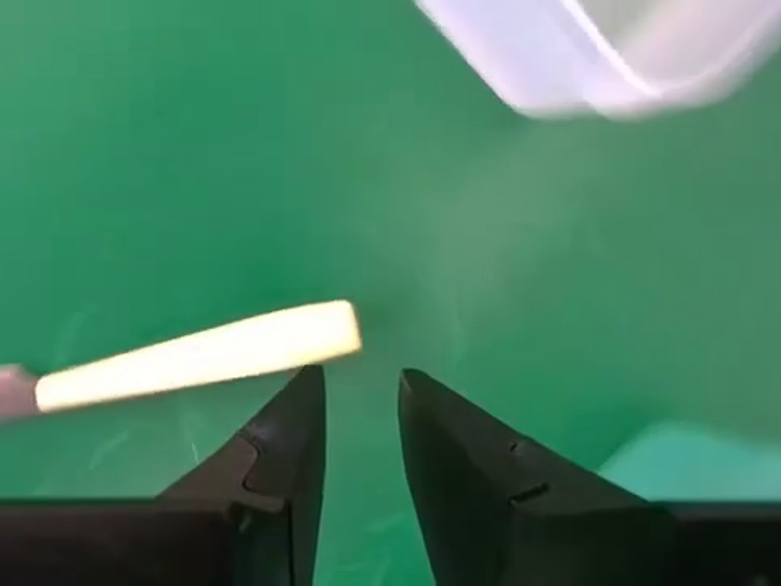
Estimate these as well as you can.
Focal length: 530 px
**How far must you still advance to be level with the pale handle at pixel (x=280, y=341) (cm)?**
6.6 cm ahead.

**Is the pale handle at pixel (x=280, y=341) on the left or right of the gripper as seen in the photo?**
Left, judging by the image.

